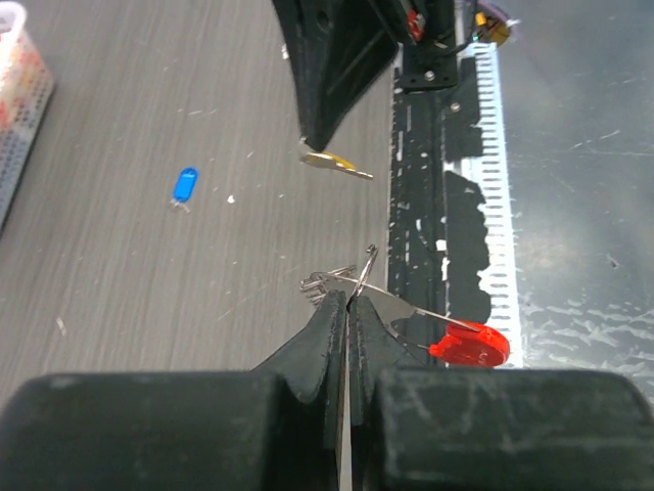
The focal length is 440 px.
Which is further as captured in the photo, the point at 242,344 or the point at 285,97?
the point at 285,97

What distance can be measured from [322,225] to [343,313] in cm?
38.1

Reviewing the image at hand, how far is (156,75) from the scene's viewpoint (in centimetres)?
65.1

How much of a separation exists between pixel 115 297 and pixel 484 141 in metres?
0.461

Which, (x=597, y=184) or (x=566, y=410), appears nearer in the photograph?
(x=566, y=410)

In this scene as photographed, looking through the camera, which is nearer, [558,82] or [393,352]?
[393,352]

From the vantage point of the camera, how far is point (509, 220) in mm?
453

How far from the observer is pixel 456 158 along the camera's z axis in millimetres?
495

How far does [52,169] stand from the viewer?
62.2 cm

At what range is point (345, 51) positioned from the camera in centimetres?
24.1

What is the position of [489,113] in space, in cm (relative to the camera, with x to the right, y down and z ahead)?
(19.3, -15.6, 50.9)

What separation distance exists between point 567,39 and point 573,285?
32.0cm

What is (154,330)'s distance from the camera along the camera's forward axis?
49.5 cm

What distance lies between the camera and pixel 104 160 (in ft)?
1.994

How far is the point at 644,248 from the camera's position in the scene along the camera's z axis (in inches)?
16.26

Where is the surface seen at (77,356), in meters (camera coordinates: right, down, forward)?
(-0.277, 0.123, 0.503)

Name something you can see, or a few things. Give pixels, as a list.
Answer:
- red tag (469,345)
- yellow key (335,163)
- keyring (365,274)

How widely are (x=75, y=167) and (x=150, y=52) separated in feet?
0.678
